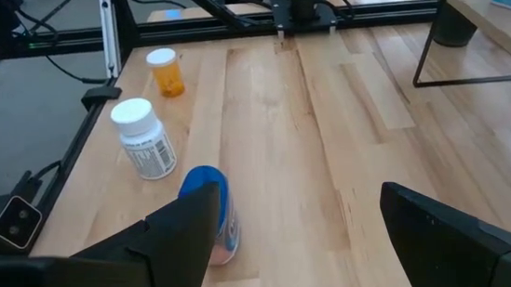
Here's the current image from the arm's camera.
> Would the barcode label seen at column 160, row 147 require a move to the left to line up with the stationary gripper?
No
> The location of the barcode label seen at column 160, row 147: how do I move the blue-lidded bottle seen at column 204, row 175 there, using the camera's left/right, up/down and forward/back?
Left by 2.8in; up by 0.9in; forward by 3.4in
